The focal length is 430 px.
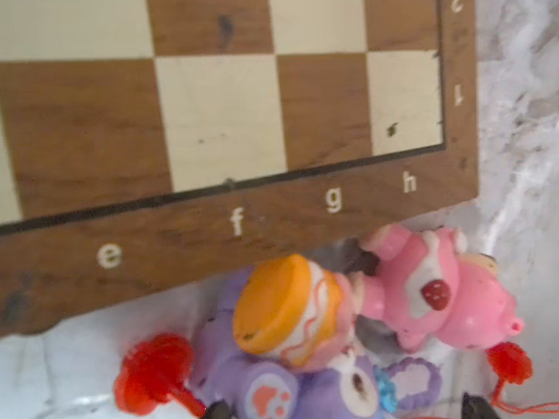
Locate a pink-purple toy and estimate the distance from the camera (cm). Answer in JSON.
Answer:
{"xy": [317, 398], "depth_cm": 11.3}

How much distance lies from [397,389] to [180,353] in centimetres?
7.2

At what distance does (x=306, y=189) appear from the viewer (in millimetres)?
106

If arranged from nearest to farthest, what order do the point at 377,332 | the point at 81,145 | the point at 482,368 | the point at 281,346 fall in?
the point at 81,145, the point at 281,346, the point at 377,332, the point at 482,368

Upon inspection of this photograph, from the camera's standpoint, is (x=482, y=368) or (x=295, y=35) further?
(x=482, y=368)

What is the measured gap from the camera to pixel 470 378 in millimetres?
189

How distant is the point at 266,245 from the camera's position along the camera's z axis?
10.4 centimetres

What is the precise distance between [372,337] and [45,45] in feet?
0.429

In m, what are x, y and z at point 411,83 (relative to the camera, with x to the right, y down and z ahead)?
(0.037, -0.033, 0.114)

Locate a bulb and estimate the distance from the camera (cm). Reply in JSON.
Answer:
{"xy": [151, 374], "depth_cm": 12.0}

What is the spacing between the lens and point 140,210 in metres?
0.093

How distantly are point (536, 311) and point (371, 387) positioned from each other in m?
0.135

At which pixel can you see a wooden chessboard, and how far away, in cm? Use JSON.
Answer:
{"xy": [77, 11], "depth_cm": 8.3}

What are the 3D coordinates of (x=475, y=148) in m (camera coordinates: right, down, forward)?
(0.063, -0.018, 0.128)

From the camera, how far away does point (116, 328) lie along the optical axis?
0.413ft

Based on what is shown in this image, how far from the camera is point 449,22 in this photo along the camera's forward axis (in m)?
0.116

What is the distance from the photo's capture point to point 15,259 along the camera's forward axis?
86 mm

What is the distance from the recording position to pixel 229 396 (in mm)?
106

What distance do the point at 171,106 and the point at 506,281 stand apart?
0.557ft

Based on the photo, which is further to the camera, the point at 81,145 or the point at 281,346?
the point at 281,346
